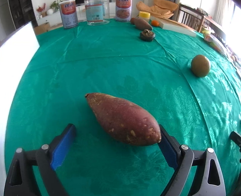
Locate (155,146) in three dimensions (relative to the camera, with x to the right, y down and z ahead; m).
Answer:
(0.041, 0.056, 0.106)

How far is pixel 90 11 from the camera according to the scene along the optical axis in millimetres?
253

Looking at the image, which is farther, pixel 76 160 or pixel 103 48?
pixel 103 48

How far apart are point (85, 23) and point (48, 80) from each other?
31.3 centimetres

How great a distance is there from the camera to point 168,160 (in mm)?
74

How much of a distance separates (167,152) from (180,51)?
261mm

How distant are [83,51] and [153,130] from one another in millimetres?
205

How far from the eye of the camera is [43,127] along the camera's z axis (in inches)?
4.25

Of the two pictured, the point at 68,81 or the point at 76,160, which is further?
the point at 68,81

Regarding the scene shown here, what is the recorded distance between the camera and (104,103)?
0.101 m

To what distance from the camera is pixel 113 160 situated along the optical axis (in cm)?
9.7

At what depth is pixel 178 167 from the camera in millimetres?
52

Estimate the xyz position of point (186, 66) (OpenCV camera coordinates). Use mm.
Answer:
(149, -70, 192)

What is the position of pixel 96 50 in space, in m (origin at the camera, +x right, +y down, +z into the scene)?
(-0.051, -0.101, 0.201)

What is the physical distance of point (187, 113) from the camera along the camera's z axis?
131mm

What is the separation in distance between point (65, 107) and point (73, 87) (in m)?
0.034

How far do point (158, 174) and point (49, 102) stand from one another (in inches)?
6.89

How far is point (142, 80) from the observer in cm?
15.9

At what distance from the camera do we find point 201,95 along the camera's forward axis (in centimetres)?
15.0

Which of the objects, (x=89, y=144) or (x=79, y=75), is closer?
(x=89, y=144)

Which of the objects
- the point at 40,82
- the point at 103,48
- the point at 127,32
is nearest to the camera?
the point at 40,82

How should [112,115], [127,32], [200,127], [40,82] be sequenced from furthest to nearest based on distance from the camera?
[127,32] > [40,82] > [200,127] > [112,115]

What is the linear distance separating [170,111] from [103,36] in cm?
24.3
